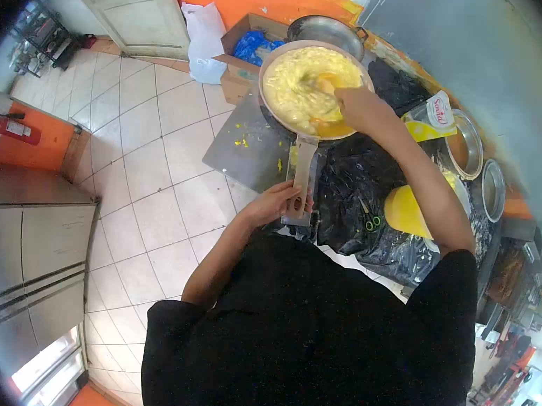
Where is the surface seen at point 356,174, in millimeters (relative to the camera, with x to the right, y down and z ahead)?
(293, -101, 692)

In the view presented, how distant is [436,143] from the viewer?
0.65 meters

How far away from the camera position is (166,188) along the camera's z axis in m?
1.44

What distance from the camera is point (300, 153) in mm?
470

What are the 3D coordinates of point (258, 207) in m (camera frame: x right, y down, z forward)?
(-0.025, 0.009, 0.425)

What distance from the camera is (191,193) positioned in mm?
1469

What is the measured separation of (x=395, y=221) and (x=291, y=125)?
1.710 ft

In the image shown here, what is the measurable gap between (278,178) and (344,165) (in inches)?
8.89

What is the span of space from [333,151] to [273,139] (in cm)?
20.3

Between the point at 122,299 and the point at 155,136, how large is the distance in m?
1.27

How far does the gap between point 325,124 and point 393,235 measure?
48.1cm

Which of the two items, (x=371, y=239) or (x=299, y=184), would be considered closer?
(x=299, y=184)

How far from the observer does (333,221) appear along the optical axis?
26.59 inches

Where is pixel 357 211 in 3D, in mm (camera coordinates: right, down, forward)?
(291, 27, 681)

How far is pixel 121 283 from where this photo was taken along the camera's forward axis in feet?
4.23

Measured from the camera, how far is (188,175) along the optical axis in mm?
1467

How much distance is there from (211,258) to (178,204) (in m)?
1.18

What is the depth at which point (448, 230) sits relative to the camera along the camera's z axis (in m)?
0.23

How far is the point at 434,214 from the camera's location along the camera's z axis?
0.24 m
